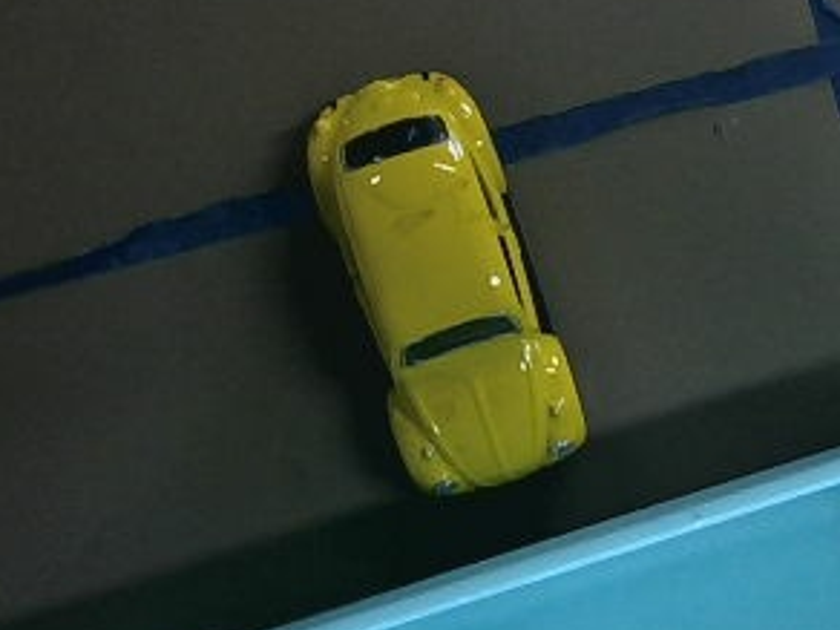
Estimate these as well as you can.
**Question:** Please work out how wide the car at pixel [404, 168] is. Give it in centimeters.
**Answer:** 4.0

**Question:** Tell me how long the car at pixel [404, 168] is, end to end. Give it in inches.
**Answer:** 4.1

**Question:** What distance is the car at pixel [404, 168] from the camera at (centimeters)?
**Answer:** 31.6

